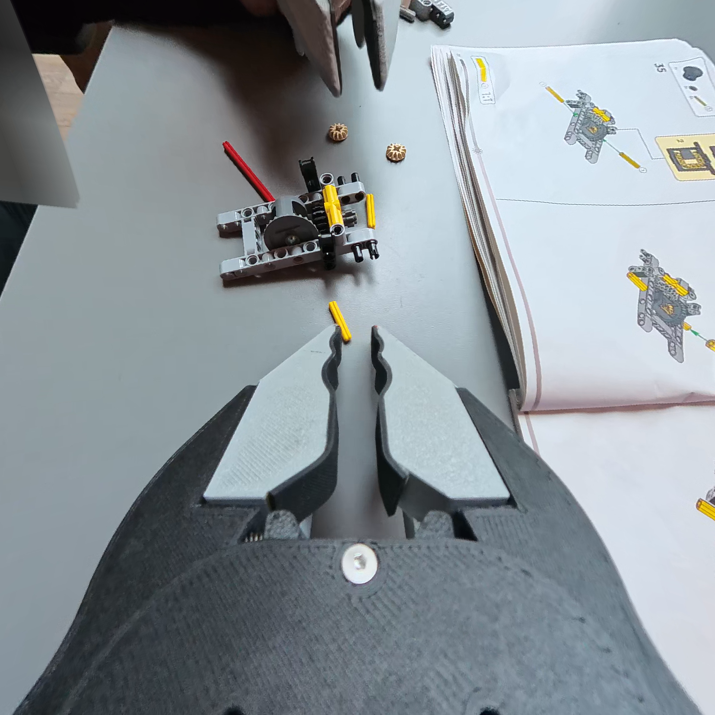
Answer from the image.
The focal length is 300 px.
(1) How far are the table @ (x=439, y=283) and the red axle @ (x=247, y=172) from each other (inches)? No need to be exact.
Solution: 5 inches.
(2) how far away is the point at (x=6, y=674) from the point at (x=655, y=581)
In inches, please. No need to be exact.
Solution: 10 inches.
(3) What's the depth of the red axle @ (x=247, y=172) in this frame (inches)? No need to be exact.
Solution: 7 inches.
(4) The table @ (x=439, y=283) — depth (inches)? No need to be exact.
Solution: 7 inches.
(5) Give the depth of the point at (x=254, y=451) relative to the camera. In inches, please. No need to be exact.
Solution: 3 inches.
